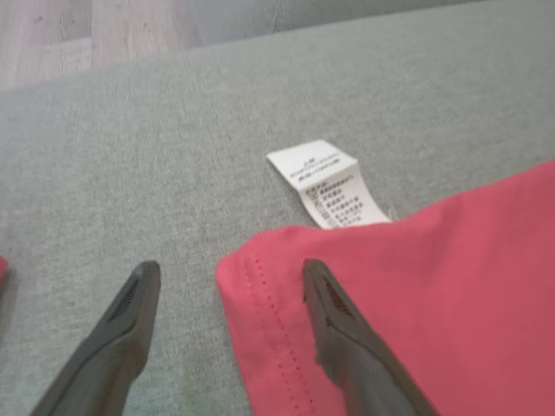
| the point at (552, 287) vs the point at (406, 173) closest | the point at (552, 287) |
| measured distance the point at (30, 210) to the point at (165, 118) | 3.1 in |
| range to the point at (456, 29) | 9.6 in |
| lens-to-point at (134, 360) distance | 2.9 in |
| the point at (165, 118) camera distance | 7.3 in |
| the point at (134, 360) to the point at (456, 29) straight line | 10.3 in |
| the point at (30, 210) depth estimate | 5.7 in |
